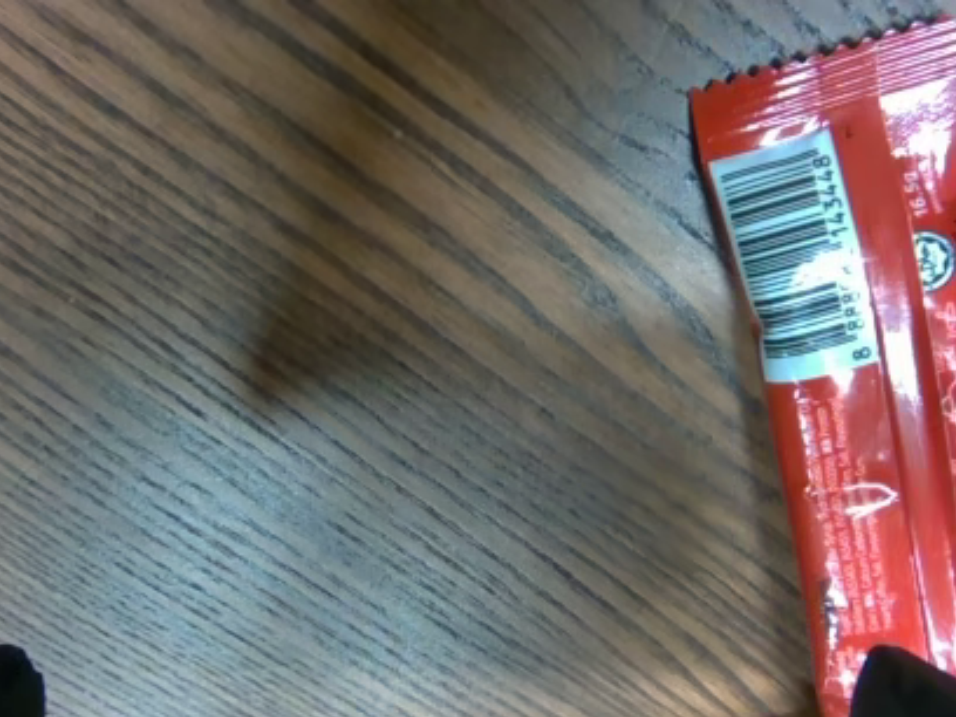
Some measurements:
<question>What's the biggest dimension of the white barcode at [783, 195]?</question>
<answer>3.2 cm.</answer>
